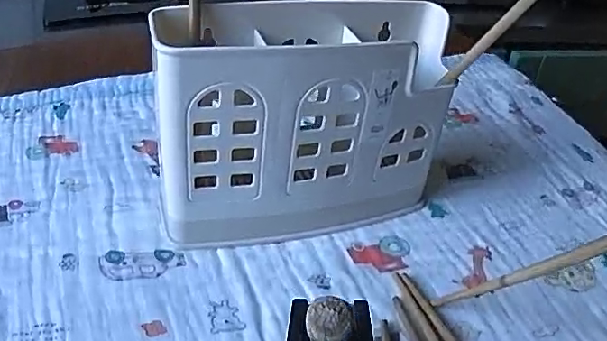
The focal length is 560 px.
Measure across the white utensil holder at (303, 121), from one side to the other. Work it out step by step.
Physical span ≈ 15.5 cm
Edges: (297, 1), (314, 233)
Span in pixels = √((314 − 297)² + (233 − 1)²) = 233 px
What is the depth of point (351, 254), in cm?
37.2
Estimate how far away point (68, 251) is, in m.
0.337
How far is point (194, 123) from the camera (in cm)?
30.1
